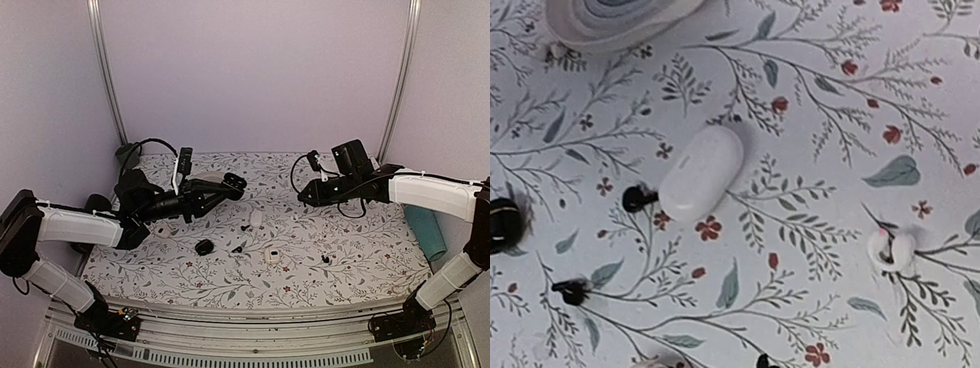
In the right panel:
distance camera to the spot at x=854, y=199	26.3 centimeters.
range to the spot at x=512, y=121	39.1 centimeters.
depth order the spot at x=640, y=126 vs the spot at x=963, y=366 - farther	The spot at x=640, y=126.
estimated depth of the spot at x=874, y=183	26.1 centimeters.
